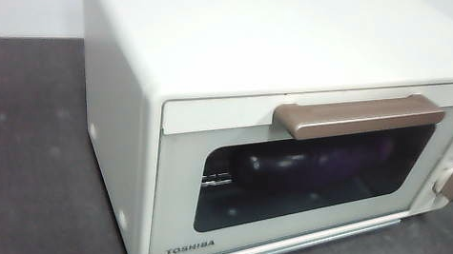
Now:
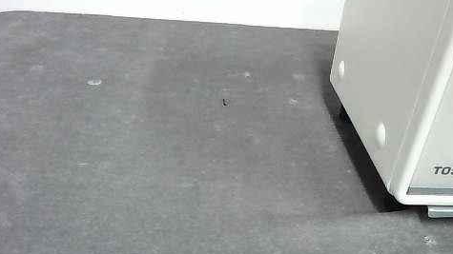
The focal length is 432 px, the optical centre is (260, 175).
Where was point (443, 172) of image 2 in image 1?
[175, 252]
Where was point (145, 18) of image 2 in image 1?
out of view
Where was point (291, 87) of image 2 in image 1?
[54, 129]
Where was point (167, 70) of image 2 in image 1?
out of view
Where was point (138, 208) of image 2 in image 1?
out of view
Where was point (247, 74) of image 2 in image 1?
[2, 117]
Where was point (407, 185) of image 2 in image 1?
out of view
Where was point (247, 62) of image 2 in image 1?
[2, 98]
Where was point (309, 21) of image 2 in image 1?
[76, 31]
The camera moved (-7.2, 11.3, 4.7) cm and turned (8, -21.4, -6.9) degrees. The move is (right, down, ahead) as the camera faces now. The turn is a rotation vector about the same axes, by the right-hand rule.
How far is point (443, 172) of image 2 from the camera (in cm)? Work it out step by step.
Same point in image 1: (175, 252)
Lens distortion: small
Without the rotation = (175, 252) rotated by (-8, 21.4, 6.9) degrees = (325, 315)
Parallax in y = 315 - 172 = 143 px
Pixels from centre = 315 - 175 = 140 px
Depth = (focal length * move down - pixels from centre * move ahead) / parallax = (432 * 11.3 - 140 * 4.7) / 143 = (4881.6 - 658) / 143 = 4223.6 / 143 = 29.5 cm
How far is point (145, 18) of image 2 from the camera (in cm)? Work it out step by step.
Same point in image 1: out of view, so can't triangulate
Depth ~ 69.0 cm
